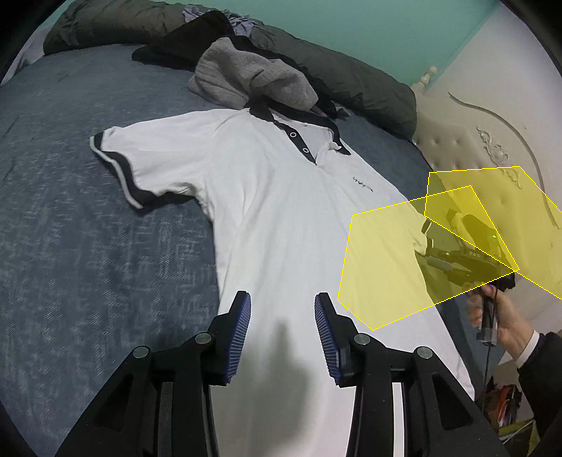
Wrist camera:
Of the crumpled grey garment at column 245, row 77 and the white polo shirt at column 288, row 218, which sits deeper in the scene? The crumpled grey garment.
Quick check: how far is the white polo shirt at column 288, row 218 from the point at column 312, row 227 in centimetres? 3.8 cm.
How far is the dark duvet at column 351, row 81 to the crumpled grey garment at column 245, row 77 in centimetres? 75.1 cm.
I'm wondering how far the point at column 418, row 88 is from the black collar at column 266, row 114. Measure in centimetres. 147.4 cm.
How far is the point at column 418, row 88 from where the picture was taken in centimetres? 107.6 cm.
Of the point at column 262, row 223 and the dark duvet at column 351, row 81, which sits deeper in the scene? The dark duvet at column 351, row 81.
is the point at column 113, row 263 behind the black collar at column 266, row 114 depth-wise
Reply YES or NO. NO.
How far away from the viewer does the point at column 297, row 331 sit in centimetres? 20.6 cm.
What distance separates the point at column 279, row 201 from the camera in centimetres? 29.6 cm.
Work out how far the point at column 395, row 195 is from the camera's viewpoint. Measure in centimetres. 52.4 cm.
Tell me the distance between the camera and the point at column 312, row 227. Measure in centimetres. 30.0 cm.
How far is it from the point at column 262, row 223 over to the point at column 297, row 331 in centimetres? 13.1 cm.
